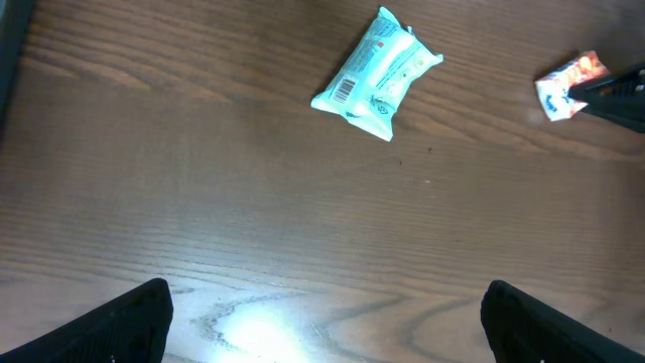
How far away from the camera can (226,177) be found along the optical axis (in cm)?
31.7

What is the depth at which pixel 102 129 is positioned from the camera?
0.968ft

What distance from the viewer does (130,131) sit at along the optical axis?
0.300m

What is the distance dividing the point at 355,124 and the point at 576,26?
32.9cm

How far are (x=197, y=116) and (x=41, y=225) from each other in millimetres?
164

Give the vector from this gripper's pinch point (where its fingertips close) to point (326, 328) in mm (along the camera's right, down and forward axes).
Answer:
(2, 116, 241)

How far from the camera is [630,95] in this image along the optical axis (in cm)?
33.0

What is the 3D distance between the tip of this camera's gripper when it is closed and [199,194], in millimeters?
248

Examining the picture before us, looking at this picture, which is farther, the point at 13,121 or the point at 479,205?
the point at 479,205

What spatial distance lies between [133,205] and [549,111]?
47.1 cm

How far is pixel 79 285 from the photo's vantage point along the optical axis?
0.951 ft

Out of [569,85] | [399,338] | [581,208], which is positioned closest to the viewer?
[399,338]

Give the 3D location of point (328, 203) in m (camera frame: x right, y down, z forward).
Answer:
(0.003, 0.021, 0.338)

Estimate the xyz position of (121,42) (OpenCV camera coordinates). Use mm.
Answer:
(-188, -129, 298)

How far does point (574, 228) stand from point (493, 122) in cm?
17.3

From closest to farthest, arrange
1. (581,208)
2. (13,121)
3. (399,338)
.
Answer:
(13,121) < (399,338) < (581,208)

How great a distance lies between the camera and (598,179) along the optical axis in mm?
412

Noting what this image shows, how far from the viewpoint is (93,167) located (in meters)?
0.293

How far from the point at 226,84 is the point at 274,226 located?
0.147 meters

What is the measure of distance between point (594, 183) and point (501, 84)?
179mm

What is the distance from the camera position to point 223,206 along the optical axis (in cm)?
31.6

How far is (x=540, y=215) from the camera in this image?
1.292ft

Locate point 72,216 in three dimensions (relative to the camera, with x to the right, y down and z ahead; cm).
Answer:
(-22.6, 3.0, 28.9)

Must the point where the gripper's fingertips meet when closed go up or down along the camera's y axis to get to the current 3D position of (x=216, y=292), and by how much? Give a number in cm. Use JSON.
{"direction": "down", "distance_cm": 7.3}

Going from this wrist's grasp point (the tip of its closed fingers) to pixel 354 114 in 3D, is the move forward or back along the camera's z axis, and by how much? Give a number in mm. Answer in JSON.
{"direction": "forward", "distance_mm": 219}

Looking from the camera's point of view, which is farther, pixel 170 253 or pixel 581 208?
pixel 581 208
